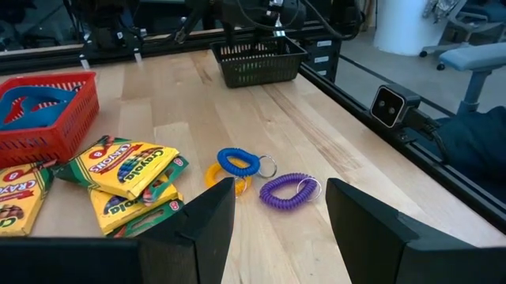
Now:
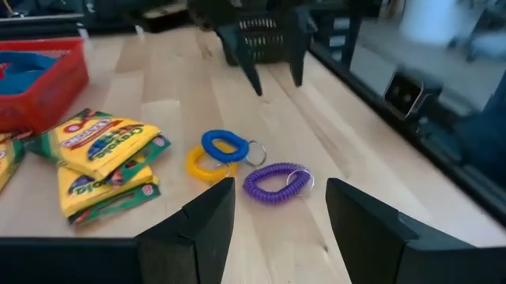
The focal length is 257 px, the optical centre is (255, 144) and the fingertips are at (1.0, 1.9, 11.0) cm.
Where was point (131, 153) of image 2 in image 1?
[156, 173]
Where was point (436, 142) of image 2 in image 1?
[420, 147]
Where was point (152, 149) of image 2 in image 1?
[174, 169]
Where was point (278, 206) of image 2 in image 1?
[292, 211]
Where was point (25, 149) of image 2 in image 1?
[54, 177]
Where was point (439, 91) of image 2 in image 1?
[418, 103]
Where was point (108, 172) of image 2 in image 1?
[139, 192]
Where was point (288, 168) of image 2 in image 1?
[297, 177]
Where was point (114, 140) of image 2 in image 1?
[139, 163]
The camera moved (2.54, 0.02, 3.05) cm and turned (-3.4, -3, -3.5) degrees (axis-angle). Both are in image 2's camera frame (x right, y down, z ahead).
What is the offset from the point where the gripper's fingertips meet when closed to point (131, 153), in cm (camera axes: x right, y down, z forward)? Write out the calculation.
Same point in image 1: (156, 173)
Lens distortion: small
Corrected for the turn = (156, 173) rotated by (3.4, 3, 3.5) degrees = (170, 152)
Disparity in x = 170 - 131 = 39 px
Pixels from centre = 170 - 255 = -85 px
Depth = (focal length × move right - pixels from centre × move ahead) / disparity = (257 × 2.54 - (-85) × 3.05) / 39 = (652.78 - (-259.25)) / 39 = 912.03 / 39 = 23.4 cm
Right of the camera = (x - centre x) × depth / focal length = (131 - 255) × 23.4 / 257 = -11.3 cm
Down from the camera = (y - centre y) × depth / focal length = (153 - 144) × 23.4 / 257 = 0.8 cm
Offset = (right, down, depth) - fingertips = (-11.3, 0.8, 23.4) - (1.0, 1.9, 11.0) = (-12.3, -1.1, 12.4) cm
Between the fingers? no
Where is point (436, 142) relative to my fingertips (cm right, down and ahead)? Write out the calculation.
Same point in image 1: (420, 147)
Lens distortion: small
Corrected for the turn = (420, 147) rotated by (3.4, 3, 3.5) degrees = (440, 142)
Disparity in x = 440 - 436 = 4 px, too small to triangulate
Depth ≈ 25.8 cm
Right of the camera ≈ 18.5 cm
Down from the camera ≈ -0.2 cm
Offset = (right, down, depth) - fingertips = (18.5, -0.2, 25.8) - (1.0, 1.9, 11.0) = (17.5, -2.1, 14.8) cm
Between the fingers? no
